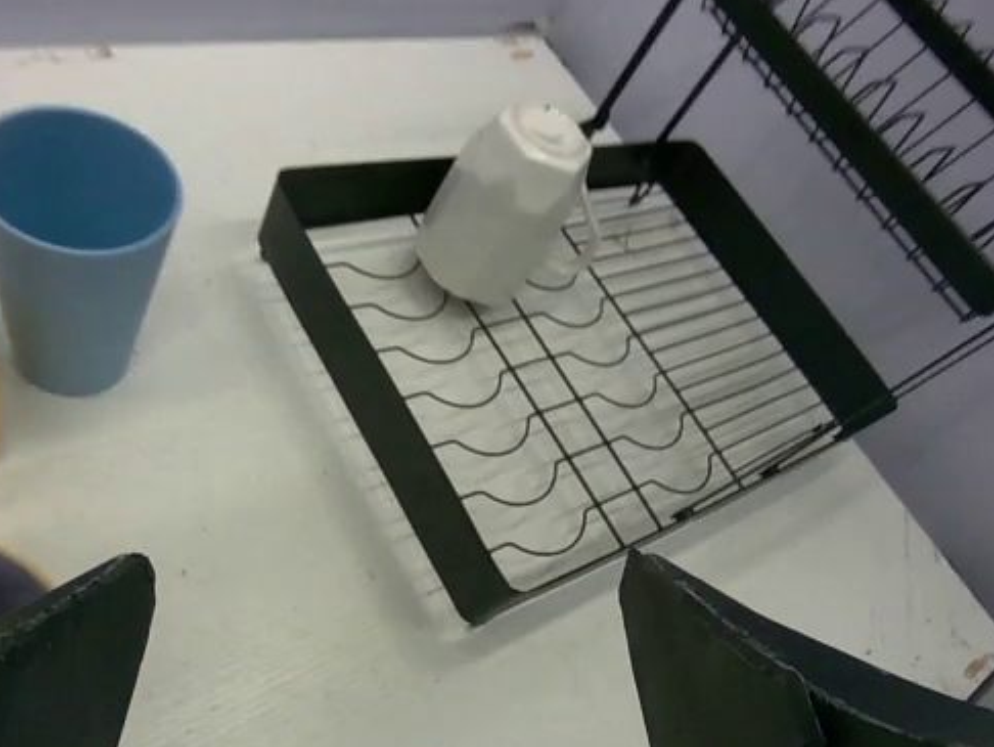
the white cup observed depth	467 millimeters
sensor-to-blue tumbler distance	380 millimeters
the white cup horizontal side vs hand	Right
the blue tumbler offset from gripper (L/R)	159 millimeters to the left
